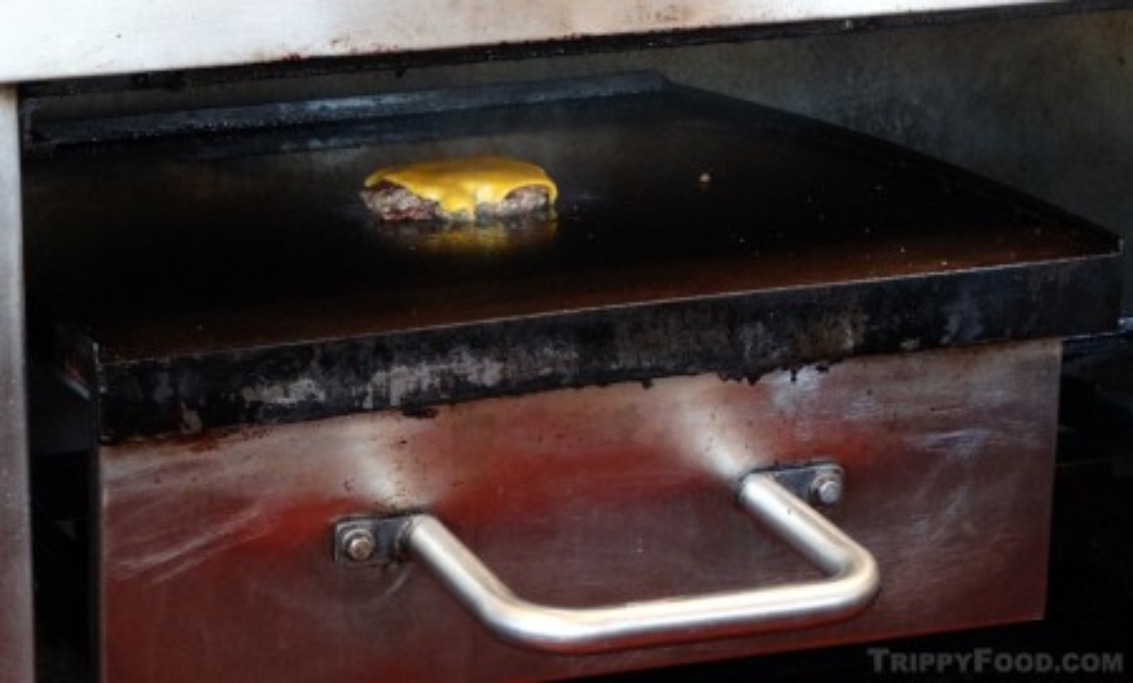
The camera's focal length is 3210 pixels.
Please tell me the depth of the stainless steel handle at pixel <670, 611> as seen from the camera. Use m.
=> about 1.576 m
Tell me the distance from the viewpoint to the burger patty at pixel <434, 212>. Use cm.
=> about 185.9 cm
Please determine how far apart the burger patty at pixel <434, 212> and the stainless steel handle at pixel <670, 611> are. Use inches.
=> about 14.7 in
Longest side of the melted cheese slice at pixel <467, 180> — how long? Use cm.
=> about 10.9 cm
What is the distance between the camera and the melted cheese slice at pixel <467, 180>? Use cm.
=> about 187.9 cm
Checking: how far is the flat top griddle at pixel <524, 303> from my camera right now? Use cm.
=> about 168.0 cm
